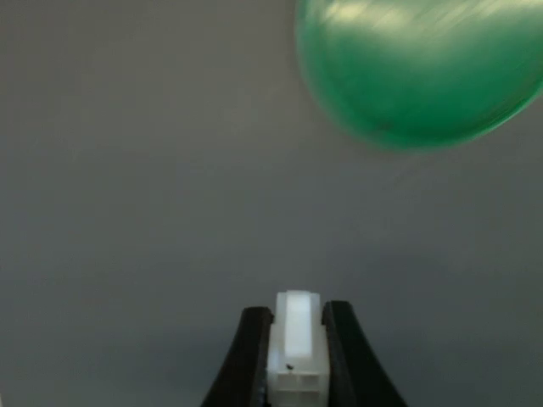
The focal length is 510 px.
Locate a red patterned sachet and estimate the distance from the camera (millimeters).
no red patterned sachet visible
Could you estimate how far the spot at pixel (28, 319) is from the camera? (Unit: millimeters) No need to be exact. Number only.
255
Find a green lid. Give the pixel, then the depth in millimeters.
(419, 73), 184 mm
